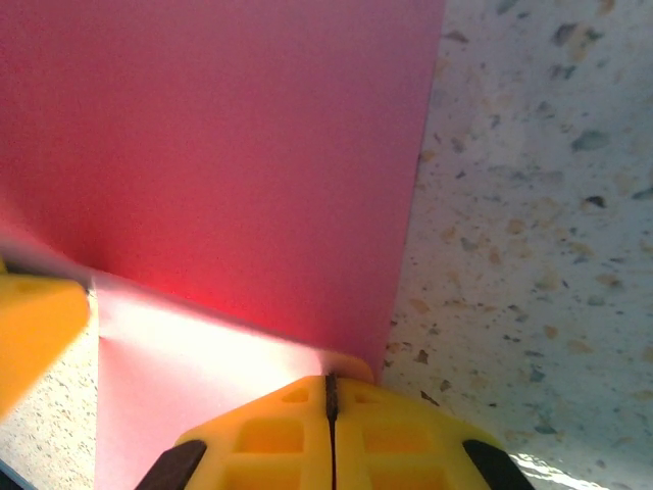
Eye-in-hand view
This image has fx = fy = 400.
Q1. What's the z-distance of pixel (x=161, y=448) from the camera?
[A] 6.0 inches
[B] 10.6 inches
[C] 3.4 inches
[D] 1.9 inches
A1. A

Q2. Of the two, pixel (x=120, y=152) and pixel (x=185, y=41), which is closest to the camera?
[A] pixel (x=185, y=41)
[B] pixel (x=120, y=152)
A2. A

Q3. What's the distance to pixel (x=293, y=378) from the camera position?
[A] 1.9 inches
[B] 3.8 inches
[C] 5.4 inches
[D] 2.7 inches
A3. B

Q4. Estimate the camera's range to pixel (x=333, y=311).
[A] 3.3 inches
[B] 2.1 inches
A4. A

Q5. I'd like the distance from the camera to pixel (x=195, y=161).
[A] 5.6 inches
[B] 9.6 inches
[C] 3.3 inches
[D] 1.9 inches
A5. C

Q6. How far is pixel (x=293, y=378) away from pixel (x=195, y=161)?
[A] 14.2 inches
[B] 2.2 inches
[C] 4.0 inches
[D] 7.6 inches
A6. B

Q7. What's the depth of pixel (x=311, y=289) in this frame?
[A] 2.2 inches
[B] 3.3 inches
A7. B

